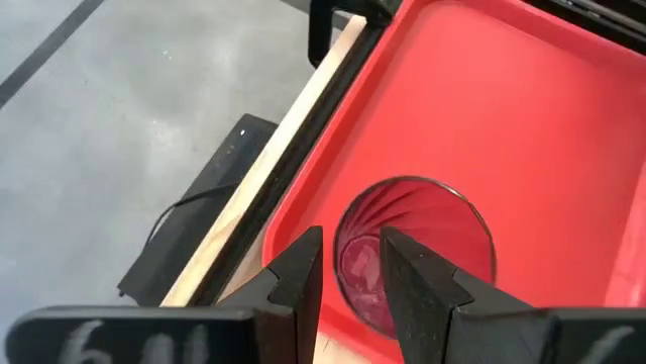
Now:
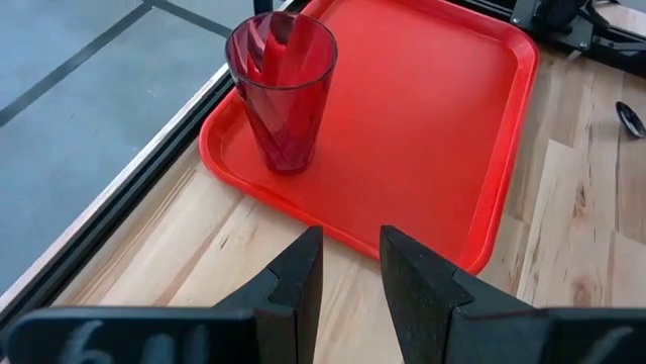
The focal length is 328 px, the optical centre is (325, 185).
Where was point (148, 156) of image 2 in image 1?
[204, 275]
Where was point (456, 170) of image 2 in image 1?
[571, 282]
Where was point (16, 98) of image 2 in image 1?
[25, 59]
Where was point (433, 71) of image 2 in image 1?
[544, 129]
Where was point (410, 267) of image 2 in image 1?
on the gripper
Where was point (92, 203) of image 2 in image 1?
hidden
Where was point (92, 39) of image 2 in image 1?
out of view
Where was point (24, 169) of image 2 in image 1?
[46, 143]
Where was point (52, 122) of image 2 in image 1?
[67, 89]
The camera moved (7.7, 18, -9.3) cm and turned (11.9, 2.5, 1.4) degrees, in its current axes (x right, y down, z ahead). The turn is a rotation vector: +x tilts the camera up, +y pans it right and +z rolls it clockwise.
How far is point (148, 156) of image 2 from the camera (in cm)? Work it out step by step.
Match in image 1: (204, 275)
Lens distortion: small
Corrected for the turn = (204, 275) rotated by (-11.9, -2.5, -1.4) degrees = (179, 360)
Parallax in y = 360 - 156 = 204 px
Pixels from centre = 360 - 185 = 175 px
Depth = (focal length · move down - pixels from centre · move ahead) / parallax = (328 · 18 - 175 · (-9.3)) / 204 = (5904 - (-1627.5)) / 204 = 7531.5 / 204 = 36.9 cm
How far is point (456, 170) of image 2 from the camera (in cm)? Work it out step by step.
Match in image 1: (571, 282)
Lens distortion: small
Corrected for the turn = (571, 282) rotated by (-11.9, -2.5, -1.4) degrees = (572, 351)
Parallax in y = 351 - 170 = 181 px
Pixels from centre = 351 - 185 = 166 px
Depth = (focal length · move down - pixels from centre · move ahead) / parallax = (328 · 18 - 166 · (-9.3)) / 181 = (5904 - (-1543.8)) / 181 = 7447.8 / 181 = 41.1 cm
